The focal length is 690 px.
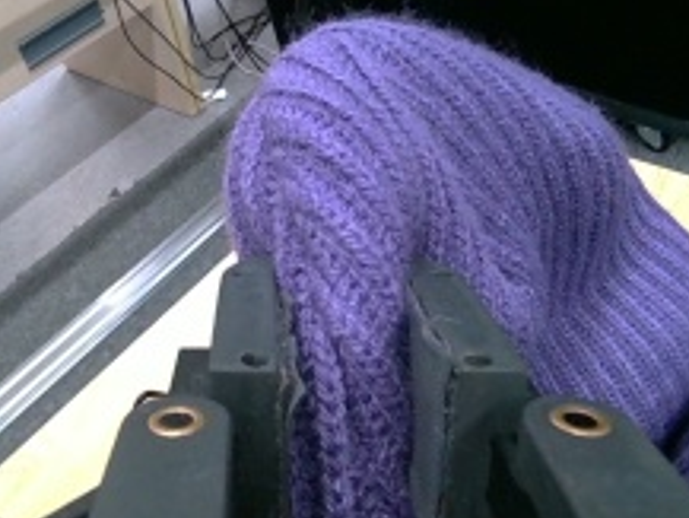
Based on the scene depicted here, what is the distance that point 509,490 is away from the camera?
77 mm

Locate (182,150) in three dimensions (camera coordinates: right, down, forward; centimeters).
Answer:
(-41.5, -27.4, 172.1)

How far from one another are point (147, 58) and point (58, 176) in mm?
376

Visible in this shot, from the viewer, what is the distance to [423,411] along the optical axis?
89 mm

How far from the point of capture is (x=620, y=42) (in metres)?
1.463

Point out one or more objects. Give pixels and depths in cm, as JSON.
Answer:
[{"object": "purple knit beanie", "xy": [512, 211], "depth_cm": 14.2}]

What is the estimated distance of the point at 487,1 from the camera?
62.49 inches

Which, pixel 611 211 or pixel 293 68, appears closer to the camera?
pixel 293 68

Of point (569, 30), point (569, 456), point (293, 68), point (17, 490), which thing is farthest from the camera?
point (569, 30)

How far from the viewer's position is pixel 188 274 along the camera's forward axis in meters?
1.422

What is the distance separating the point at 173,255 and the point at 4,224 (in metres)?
0.472

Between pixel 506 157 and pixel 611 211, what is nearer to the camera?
pixel 506 157

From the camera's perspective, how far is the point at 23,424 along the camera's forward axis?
47.31 inches

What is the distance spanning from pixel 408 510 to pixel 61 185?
68.78 inches

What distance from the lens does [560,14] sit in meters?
1.503

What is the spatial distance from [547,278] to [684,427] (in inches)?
2.76

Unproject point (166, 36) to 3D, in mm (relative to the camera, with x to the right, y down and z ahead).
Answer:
(-442, -548, 1668)

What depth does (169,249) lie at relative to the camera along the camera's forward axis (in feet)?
4.862
